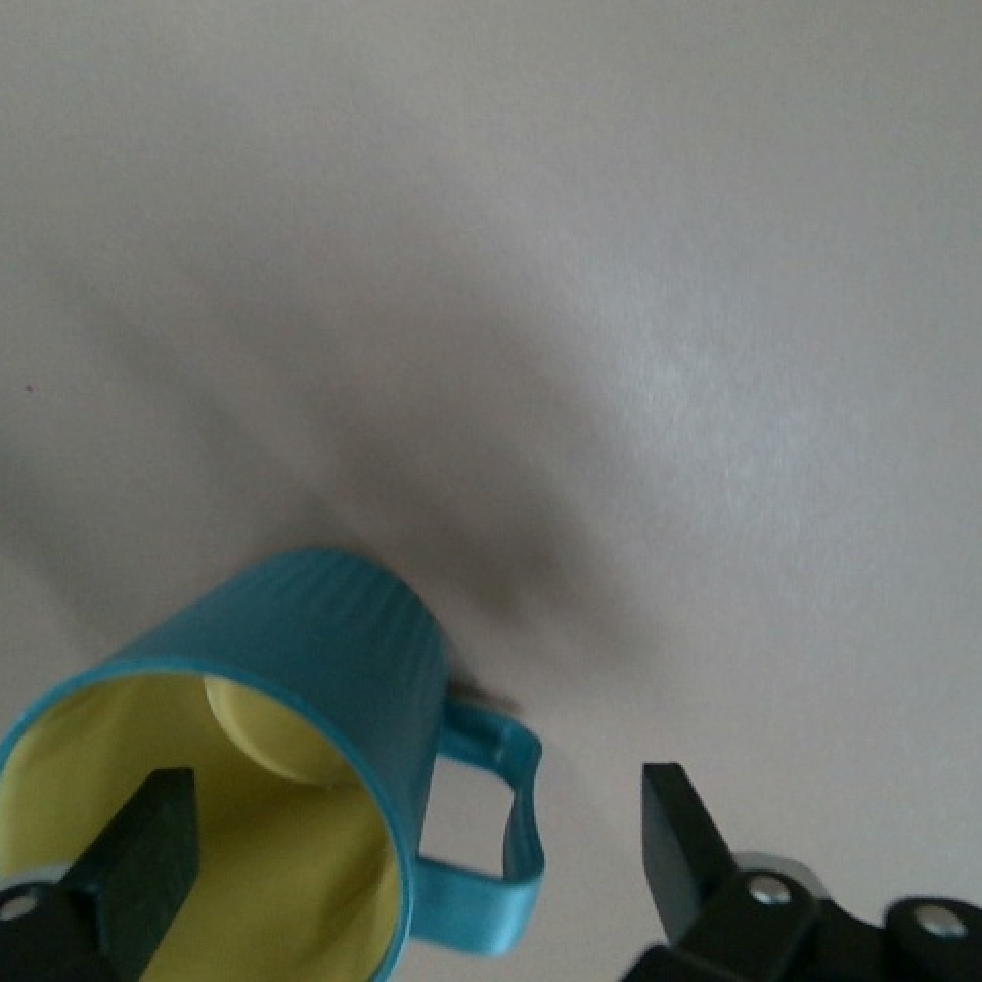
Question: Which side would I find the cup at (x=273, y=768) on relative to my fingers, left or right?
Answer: left

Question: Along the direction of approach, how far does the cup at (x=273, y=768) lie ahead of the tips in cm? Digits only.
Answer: 6.4

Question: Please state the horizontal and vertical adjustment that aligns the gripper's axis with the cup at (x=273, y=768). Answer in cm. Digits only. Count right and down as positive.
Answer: (-4.6, 2.8)

